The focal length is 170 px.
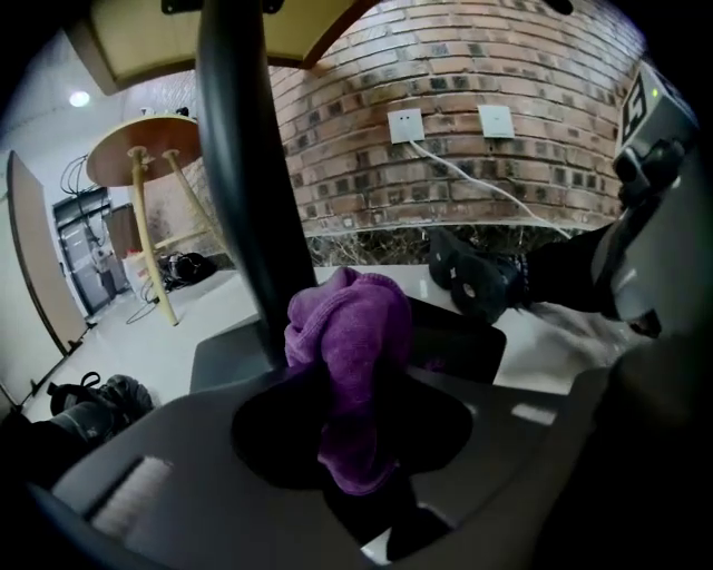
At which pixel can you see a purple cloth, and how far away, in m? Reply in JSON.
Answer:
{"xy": [351, 356], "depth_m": 0.084}

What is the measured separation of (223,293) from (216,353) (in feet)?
1.681

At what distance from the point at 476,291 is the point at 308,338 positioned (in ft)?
0.844

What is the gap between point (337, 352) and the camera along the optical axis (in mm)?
86

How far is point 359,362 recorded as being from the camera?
0.273 ft

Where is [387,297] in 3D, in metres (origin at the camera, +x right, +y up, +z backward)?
(0.022, -0.010, -0.104)

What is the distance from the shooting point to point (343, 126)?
39.7 centimetres

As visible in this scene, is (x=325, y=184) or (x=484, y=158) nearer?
(x=484, y=158)

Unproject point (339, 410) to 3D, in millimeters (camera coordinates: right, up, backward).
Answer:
(-7, -75, -84)

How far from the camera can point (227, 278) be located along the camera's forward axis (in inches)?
31.43

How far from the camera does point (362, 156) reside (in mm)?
428

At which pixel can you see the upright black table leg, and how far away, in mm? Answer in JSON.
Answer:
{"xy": [251, 167], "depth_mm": 108}

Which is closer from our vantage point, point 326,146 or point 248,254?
point 248,254

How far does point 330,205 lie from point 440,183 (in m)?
0.352

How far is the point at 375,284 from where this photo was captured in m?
0.107

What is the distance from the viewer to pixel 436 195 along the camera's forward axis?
41.1 centimetres

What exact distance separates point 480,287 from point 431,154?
0.381 meters

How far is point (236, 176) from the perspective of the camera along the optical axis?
10.4cm

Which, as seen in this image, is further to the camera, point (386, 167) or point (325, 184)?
point (325, 184)
